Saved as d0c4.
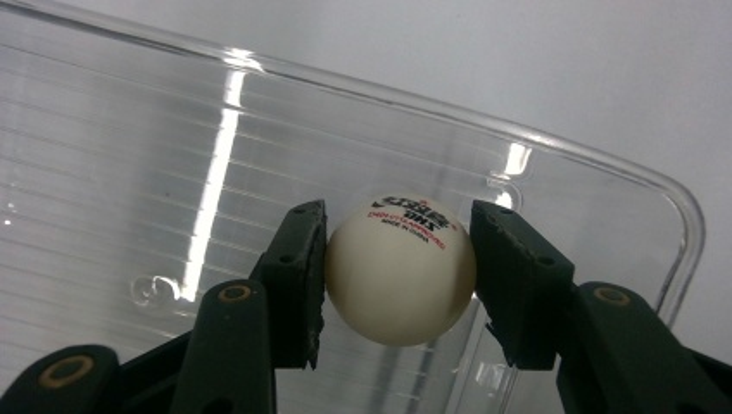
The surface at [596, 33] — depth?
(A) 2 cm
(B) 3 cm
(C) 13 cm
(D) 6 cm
C
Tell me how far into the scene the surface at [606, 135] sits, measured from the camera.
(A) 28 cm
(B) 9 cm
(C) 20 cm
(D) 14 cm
D
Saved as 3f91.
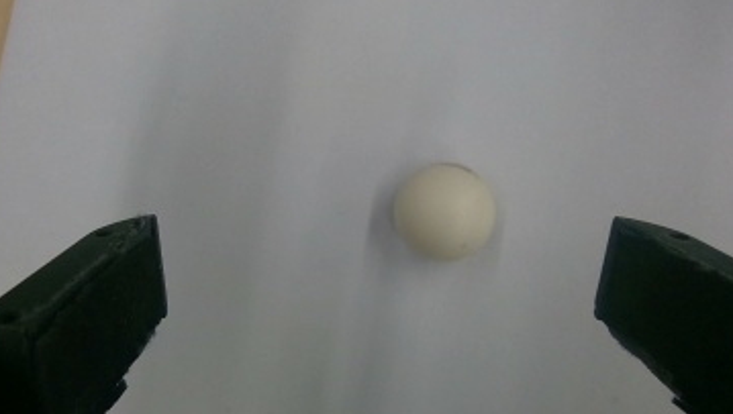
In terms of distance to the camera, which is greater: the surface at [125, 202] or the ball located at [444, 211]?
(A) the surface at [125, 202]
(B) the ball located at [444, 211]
A
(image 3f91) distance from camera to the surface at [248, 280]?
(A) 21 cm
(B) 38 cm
A
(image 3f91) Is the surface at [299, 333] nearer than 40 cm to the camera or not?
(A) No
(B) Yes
B
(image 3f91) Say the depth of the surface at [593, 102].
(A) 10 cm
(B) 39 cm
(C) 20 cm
C
